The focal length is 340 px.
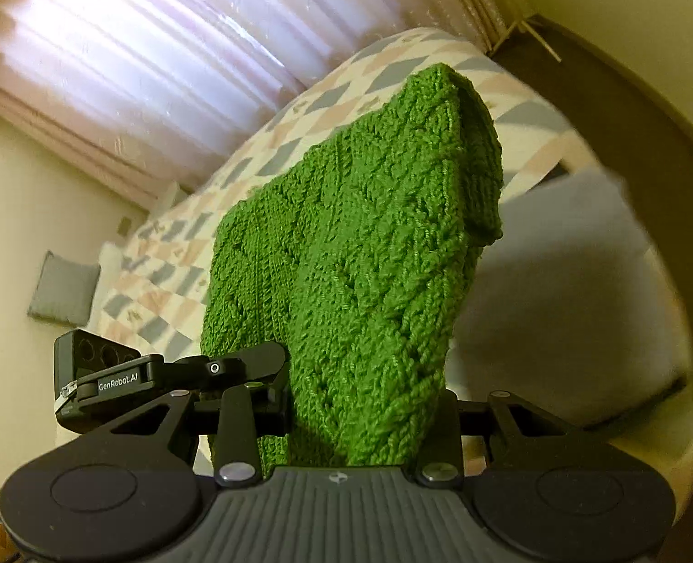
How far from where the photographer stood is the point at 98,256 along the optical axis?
186.4cm

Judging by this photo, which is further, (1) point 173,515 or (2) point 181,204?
(2) point 181,204

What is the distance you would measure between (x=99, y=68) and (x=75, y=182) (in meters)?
0.898

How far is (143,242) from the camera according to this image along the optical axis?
5.225 ft

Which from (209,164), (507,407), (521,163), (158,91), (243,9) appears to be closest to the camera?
(507,407)

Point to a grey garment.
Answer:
(572, 282)

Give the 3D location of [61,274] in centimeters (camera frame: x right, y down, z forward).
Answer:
(-172.8, -6.5, 152.2)

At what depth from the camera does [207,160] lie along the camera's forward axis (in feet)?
6.806

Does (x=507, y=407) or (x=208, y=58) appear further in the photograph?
(x=208, y=58)

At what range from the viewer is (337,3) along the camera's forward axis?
51.90 inches

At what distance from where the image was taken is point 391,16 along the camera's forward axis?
4.610ft

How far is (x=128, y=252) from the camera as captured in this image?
1.603 metres

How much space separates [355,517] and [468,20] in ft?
7.102

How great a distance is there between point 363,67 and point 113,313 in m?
1.474

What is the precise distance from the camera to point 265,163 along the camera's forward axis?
117.2cm

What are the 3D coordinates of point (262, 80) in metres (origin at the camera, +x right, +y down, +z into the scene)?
(-0.477, -1.158, 1.663)

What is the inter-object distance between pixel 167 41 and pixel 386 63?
1325mm

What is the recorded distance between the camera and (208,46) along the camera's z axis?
55.94 inches

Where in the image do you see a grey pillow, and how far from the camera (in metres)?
(64, 289), 1.495 metres
